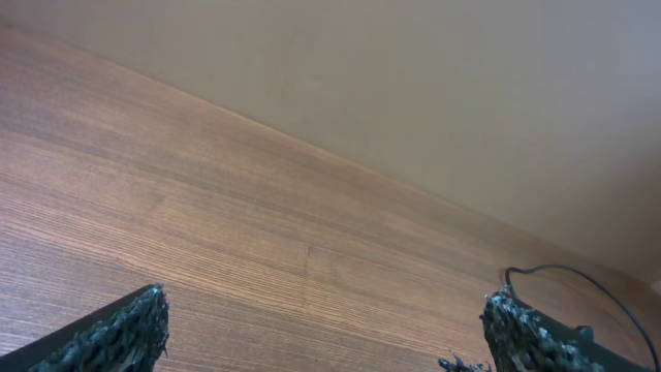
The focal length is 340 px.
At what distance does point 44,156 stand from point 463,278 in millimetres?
516

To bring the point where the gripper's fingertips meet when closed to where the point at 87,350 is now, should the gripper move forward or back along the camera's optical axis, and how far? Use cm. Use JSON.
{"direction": "back", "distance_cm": 3.0}

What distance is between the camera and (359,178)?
1.958 feet

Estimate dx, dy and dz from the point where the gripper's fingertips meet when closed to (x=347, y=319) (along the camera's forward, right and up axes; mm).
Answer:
(227, 17, -94)

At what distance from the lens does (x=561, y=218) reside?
74.0cm

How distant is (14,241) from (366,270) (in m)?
0.318

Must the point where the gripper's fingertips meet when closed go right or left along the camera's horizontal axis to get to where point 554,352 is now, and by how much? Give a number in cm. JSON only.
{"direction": "right", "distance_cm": 4.7}

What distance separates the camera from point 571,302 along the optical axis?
0.570m

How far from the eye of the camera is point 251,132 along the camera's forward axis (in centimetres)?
55.3

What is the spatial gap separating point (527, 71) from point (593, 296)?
0.441 meters

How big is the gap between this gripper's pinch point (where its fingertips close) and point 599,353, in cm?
6.1

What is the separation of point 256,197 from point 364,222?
0.521 feet

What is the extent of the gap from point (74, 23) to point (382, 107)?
1.658 feet

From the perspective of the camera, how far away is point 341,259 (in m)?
0.392

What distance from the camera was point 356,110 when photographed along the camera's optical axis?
596 mm

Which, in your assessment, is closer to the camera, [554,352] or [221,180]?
[554,352]

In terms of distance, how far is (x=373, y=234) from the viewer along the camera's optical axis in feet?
1.531

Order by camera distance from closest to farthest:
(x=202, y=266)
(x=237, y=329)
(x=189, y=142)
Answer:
1. (x=237, y=329)
2. (x=202, y=266)
3. (x=189, y=142)

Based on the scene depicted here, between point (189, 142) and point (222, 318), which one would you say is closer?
point (222, 318)

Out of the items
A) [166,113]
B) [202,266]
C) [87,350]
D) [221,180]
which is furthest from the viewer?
[166,113]

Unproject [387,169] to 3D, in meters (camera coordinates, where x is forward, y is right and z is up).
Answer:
(0.662, 0.112, 0.034)

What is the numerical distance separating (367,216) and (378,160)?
7.23 inches

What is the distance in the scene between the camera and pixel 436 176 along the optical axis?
2.208 feet

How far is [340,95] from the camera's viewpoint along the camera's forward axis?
0.582m

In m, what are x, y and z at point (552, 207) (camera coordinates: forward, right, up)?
(0.723, 0.481, -0.044)

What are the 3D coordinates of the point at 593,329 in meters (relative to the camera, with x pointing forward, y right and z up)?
(0.501, 0.396, -0.215)

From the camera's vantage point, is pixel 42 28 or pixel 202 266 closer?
pixel 202 266
